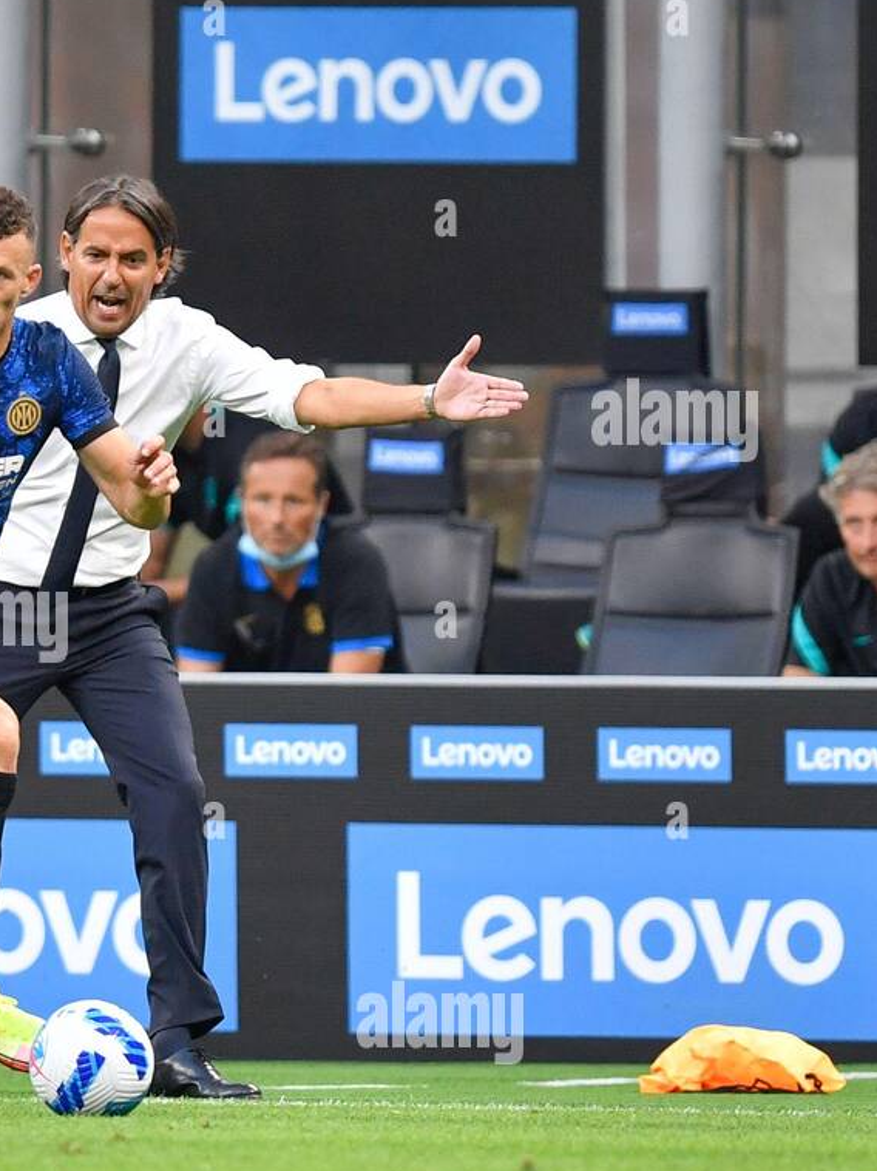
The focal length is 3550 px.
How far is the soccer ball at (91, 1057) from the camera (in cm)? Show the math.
Endpoints: (29, 1065), (155, 1065)
Actual size ≈ 28.5 cm
Apparent size = 155 - 29 = 126 px
Distance = focal length × actual size / apparent size = 3550 × 28.5 / 126 = 803.0 cm
